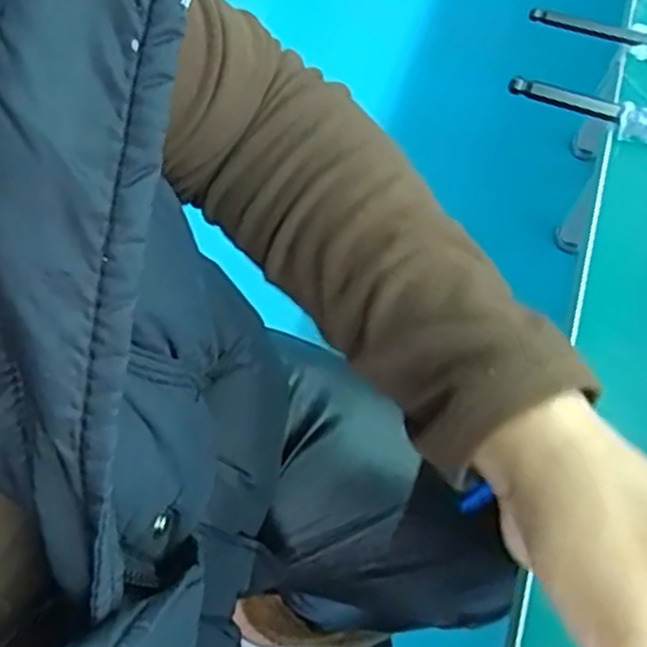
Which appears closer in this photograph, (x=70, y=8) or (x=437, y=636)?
(x=70, y=8)

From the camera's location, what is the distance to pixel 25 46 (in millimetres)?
116

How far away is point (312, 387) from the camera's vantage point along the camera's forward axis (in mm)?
520

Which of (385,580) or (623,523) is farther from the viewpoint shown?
(385,580)

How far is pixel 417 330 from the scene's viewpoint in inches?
10.28

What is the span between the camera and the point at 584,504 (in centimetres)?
21.7

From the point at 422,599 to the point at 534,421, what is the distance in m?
0.339

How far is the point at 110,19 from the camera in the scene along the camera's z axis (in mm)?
122

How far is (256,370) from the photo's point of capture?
0.431 m

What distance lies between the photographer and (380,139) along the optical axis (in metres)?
0.311

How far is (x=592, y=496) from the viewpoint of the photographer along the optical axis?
8.53 inches

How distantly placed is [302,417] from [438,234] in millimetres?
255

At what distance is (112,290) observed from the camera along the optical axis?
13.4 cm

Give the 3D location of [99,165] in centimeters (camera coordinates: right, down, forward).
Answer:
(-3.8, -2.7, 12.5)

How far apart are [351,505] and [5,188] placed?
0.414 metres

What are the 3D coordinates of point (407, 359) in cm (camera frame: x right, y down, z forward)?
(2.9, 1.2, 26.9)

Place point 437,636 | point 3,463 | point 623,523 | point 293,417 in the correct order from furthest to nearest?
point 437,636 → point 293,417 → point 623,523 → point 3,463

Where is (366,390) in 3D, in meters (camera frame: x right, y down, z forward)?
(0.029, 0.044, 0.518)

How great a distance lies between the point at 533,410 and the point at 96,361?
0.142 meters

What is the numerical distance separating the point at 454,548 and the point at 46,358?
41.2cm

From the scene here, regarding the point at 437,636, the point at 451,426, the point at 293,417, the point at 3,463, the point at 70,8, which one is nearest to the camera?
the point at 70,8

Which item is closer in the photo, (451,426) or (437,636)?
(451,426)

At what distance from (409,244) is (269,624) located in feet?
1.709
